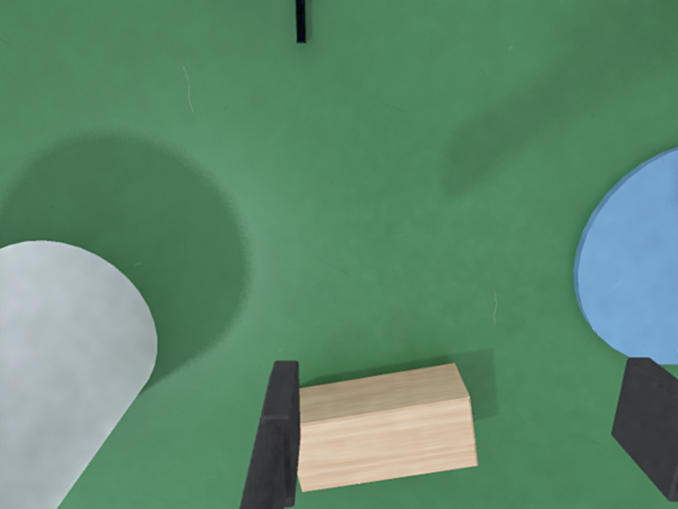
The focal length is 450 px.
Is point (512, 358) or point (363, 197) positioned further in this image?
point (512, 358)

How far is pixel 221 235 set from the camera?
7.82 inches

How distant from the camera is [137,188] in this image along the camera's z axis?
0.192m

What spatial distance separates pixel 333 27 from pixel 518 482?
0.238m

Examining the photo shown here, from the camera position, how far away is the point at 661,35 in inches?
6.86

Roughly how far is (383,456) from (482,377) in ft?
0.202

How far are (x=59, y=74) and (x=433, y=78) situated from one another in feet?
0.484

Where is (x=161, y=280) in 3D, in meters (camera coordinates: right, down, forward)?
(-0.080, 0.012, 0.205)

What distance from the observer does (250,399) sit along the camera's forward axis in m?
0.224

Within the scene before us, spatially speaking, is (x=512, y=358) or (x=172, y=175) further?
(x=512, y=358)

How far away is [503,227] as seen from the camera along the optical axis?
0.648ft

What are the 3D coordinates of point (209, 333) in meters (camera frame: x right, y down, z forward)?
(-0.061, 0.037, 0.213)

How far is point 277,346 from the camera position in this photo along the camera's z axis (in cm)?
21.5

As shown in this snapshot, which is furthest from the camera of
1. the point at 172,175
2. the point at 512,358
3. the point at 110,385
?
the point at 512,358

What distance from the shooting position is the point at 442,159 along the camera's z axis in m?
0.189

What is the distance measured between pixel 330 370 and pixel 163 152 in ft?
0.408

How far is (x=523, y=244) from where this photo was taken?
20.0 centimetres
